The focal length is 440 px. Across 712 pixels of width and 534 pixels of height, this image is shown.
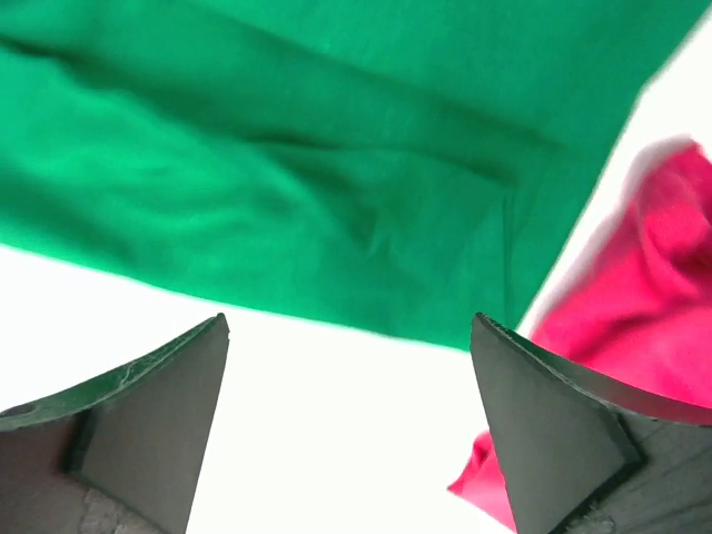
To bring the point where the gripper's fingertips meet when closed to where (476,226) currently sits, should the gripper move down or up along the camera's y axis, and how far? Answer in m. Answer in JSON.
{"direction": "up", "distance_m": 0.039}

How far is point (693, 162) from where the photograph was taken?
0.543 ft

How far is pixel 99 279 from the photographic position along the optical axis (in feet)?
0.75

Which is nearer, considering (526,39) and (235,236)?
(526,39)

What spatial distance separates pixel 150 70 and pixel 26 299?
153 mm

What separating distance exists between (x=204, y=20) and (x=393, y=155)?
89 mm

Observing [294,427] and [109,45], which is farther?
[294,427]

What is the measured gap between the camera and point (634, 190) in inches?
7.02

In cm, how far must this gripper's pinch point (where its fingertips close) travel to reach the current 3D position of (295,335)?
8.4

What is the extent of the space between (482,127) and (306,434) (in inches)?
7.44

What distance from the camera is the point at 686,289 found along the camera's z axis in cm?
15.8

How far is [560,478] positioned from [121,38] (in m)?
0.21

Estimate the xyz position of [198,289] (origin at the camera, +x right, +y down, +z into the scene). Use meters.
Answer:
(-0.079, 0.011, 0.221)

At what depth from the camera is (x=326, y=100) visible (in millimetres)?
168

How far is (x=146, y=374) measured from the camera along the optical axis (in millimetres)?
95

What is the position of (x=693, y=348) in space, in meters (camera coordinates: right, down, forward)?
(0.127, 0.030, 0.160)

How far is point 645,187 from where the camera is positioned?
0.16m

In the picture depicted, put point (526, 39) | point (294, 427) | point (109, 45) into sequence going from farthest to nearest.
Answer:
point (294, 427), point (109, 45), point (526, 39)

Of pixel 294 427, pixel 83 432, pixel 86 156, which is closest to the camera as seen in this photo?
pixel 83 432

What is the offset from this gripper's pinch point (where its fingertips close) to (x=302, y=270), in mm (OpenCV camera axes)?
(-23, -19, 61)

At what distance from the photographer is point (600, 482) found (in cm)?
7.2

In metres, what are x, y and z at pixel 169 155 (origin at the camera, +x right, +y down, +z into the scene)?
(-0.082, -0.050, 0.193)

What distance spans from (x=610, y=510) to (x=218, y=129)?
179 mm

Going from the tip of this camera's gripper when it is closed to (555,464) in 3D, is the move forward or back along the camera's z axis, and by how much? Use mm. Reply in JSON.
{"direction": "back", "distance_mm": 61}

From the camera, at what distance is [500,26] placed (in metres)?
0.15

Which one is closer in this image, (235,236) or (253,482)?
(235,236)
